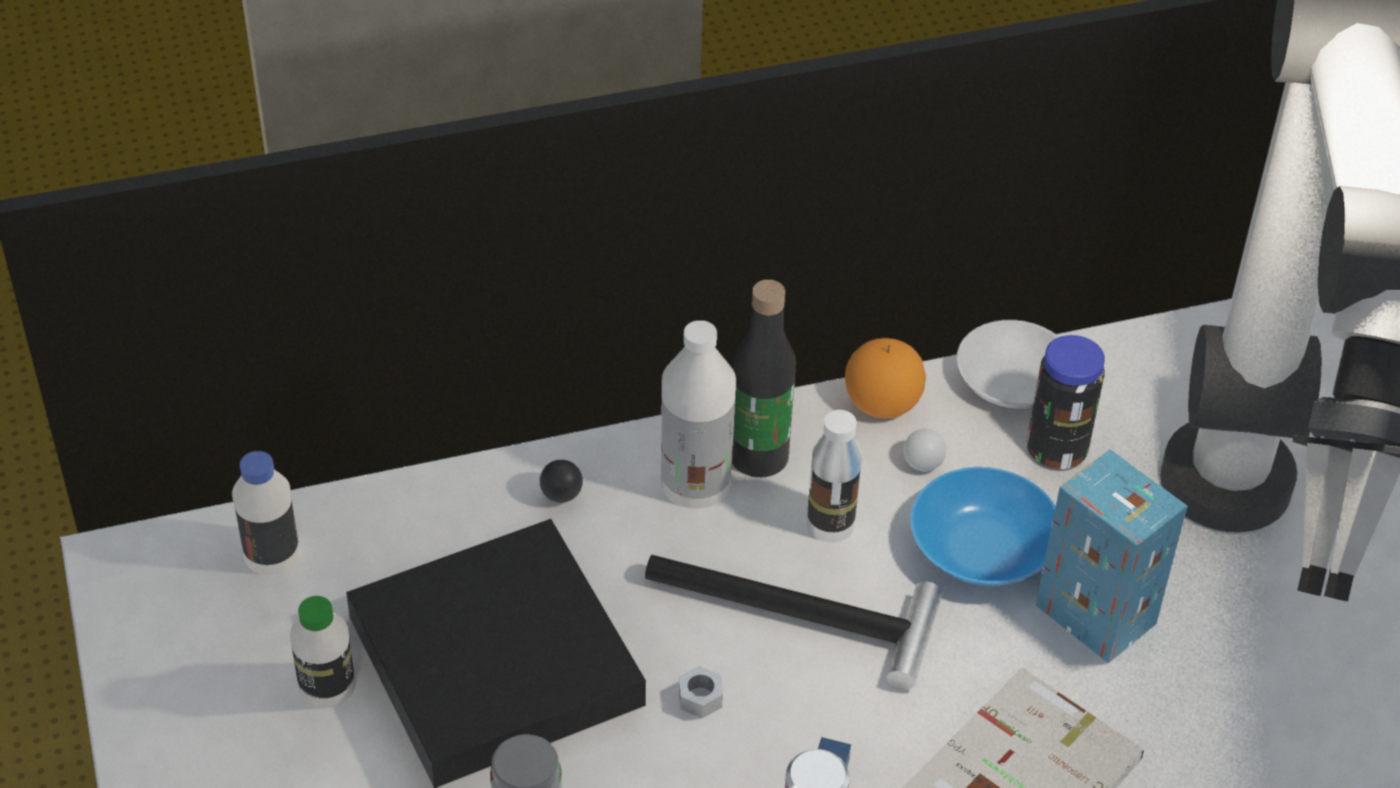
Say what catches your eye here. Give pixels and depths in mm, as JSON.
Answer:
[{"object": "hammer", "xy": [818, 610], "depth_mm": 2243}, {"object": "nut", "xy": [700, 681], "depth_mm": 2201}]

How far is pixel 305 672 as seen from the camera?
84.60 inches

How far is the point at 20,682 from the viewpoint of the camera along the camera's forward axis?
3.166 m

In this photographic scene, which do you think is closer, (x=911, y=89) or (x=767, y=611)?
(x=767, y=611)

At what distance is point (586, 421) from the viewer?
2.947 meters

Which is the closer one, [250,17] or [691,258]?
[691,258]

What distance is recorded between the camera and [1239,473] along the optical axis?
7.615 ft

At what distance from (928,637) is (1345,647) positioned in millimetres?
395

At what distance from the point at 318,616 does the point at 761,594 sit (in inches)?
16.49

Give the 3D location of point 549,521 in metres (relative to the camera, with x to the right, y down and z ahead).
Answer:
(-0.144, 0.122, 2.287)

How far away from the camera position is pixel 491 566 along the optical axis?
2.248 m

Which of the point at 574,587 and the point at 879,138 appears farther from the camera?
the point at 879,138

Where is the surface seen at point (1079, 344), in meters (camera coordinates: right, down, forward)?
(0.368, -0.048, 2.327)

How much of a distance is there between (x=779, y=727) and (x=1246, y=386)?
1.768 ft

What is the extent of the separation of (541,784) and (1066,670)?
52.6 cm

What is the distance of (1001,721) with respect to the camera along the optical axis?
2.173 meters

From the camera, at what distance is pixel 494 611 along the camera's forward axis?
221.2cm

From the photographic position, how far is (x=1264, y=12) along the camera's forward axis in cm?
277.7
